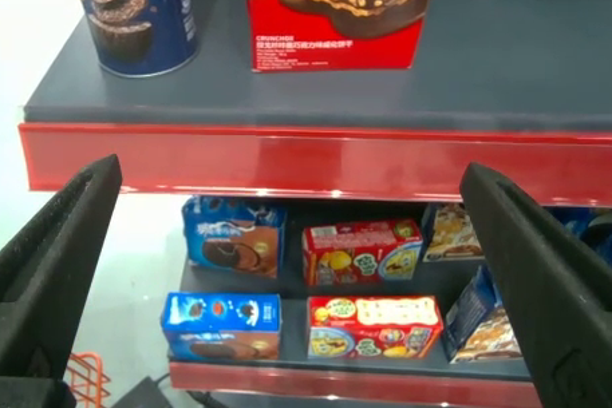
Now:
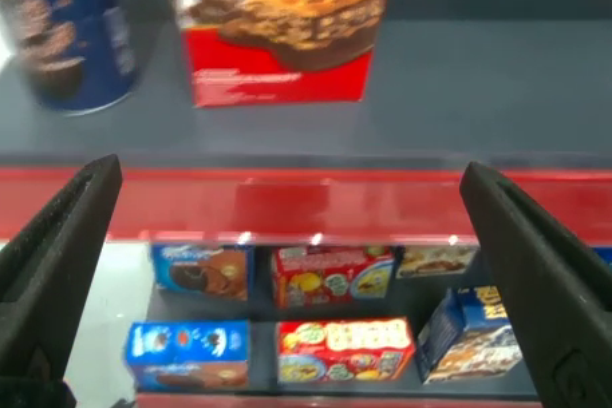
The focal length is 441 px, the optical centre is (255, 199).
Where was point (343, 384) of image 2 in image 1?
[371, 360]
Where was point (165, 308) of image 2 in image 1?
[197, 283]
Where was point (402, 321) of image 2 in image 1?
[430, 300]
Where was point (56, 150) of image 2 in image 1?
[127, 107]
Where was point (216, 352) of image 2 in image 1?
[250, 322]
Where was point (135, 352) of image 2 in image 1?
[172, 320]
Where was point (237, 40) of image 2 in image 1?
[298, 7]
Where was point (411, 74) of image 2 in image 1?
[457, 45]
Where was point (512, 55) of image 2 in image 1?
[555, 29]
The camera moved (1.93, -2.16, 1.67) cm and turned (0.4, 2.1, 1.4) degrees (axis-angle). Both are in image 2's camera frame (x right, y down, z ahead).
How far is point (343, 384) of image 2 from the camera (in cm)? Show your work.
Match in image 1: (371, 360)
Lens distortion: small
Corrected for the turn = (371, 360) rotated by (-0.4, -2.1, -1.4) degrees = (358, 359)
Disparity in y = 359 - 384 = -25 px
Pixels from centre = 359 - 199 = 160 px
Depth = (focal length * move down - pixels from centre * move ahead) / disparity = (441 * (-2.16) - 160 * 1.67) / (-25) = (-952.56 - 267.2) / (-25) = -1219.76 / (-25) = 48.8 cm
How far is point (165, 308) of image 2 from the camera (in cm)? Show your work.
Match in image 1: (197, 283)
Lens distortion: small
Corrected for the turn = (197, 283) rotated by (-0.4, -2.1, -1.4) degrees = (183, 288)
Disparity in y = 288 - 308 = -20 px
Pixels from centre = 288 - 199 = 89 px
Depth = (focal length * move down - pixels from centre * move ahead) / disparity = (441 * (-2.16) - 89 * 1.67) / (-20) = (-952.56 - 148.63) / (-20) = -1101.19 / (-20) = 55.1 cm
